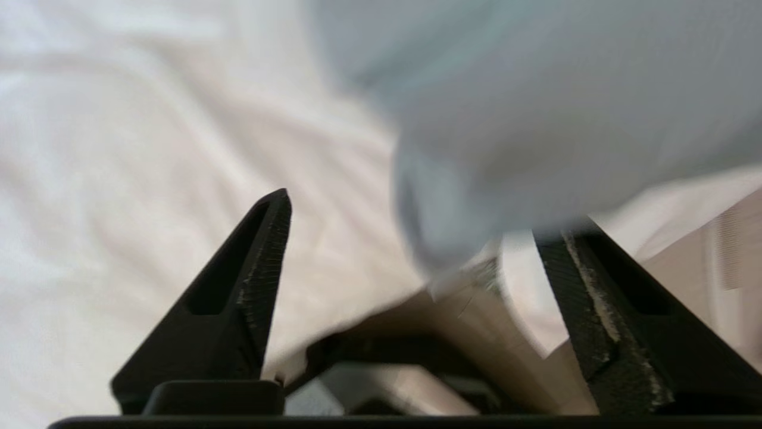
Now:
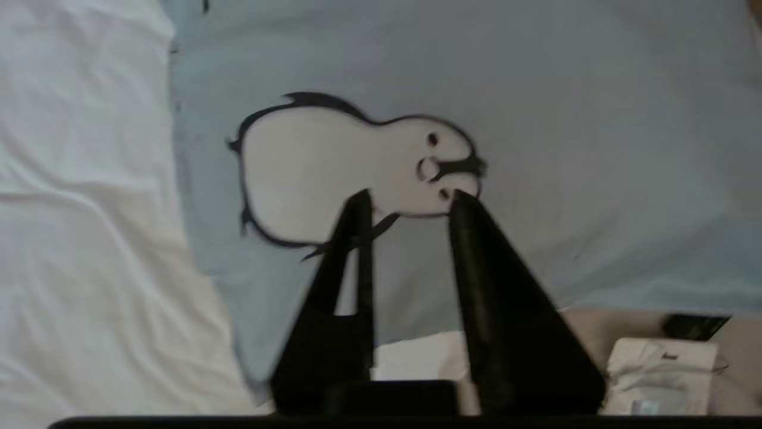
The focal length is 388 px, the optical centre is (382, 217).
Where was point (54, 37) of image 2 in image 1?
out of view
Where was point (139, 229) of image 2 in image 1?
[211, 97]
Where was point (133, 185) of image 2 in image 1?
[193, 39]
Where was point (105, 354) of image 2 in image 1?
[198, 250]
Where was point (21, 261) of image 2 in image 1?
[84, 148]
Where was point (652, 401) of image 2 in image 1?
out of view
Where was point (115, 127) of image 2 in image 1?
out of view
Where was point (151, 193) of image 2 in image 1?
[218, 49]
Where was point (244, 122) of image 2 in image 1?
out of view
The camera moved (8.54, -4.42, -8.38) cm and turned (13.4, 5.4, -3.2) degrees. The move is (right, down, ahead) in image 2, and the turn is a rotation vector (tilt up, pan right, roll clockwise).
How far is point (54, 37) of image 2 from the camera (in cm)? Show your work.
Match in image 1: out of view, so can't triangulate
Depth: about 40.8 cm
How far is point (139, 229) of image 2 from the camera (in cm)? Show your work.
Match in image 1: (211, 97)
Lens distortion: small
With the camera's turn undone = (211, 97) rotated by (-13.4, -5.4, 3.2) degrees = (179, 178)
Parallax in y = 178 - 229 = -51 px
Pixels from centre = 178 - 217 = -39 px
Depth = (focal length * move down - pixels from centre * move ahead) / parallax = (388 * (-4.42) - (-39) * (-8.38)) / (-51) = (-1714.96 - 326.82) / (-51) = -2041.78 / (-51) = 40.0 cm
